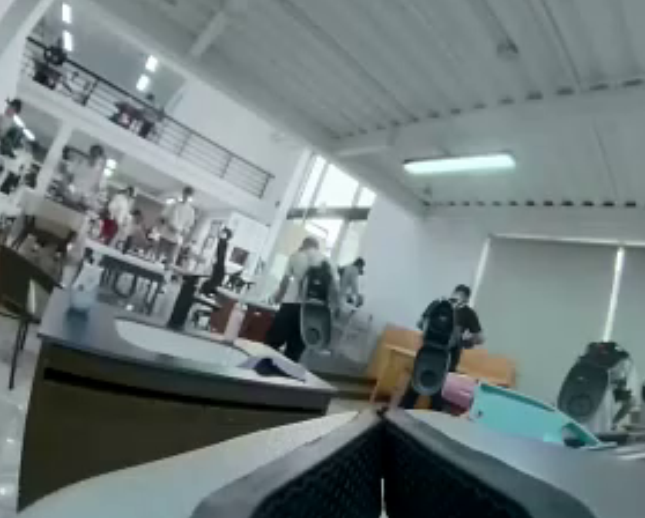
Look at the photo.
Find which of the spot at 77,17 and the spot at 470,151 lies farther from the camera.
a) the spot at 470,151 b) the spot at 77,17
b
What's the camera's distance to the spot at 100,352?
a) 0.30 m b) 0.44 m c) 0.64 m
c
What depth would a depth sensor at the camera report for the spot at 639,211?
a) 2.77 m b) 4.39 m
a
